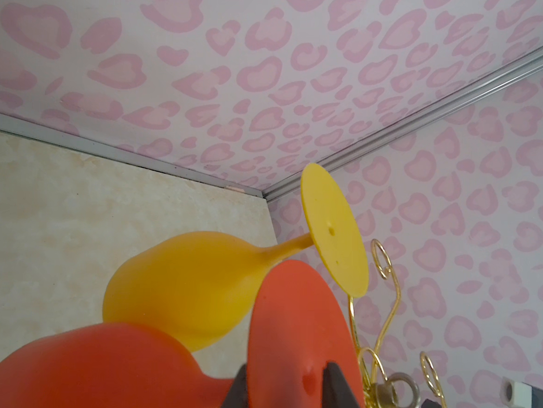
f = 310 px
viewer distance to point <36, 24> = 32.0 cm
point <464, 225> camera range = 68.9 cm
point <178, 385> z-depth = 13.3 cm
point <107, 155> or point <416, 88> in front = point <107, 155>
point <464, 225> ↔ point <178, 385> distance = 73.5 cm
